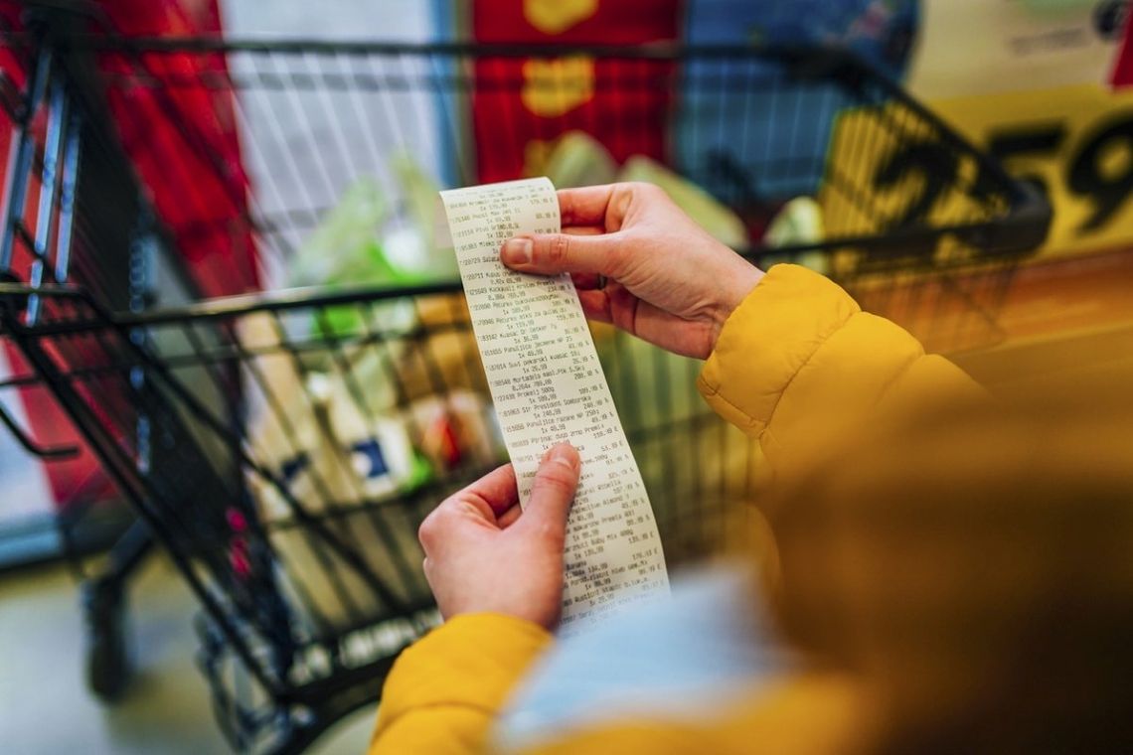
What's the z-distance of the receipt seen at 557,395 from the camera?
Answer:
61.1 centimeters
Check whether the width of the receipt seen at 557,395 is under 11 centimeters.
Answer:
yes
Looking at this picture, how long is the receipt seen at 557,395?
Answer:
30.0 centimeters
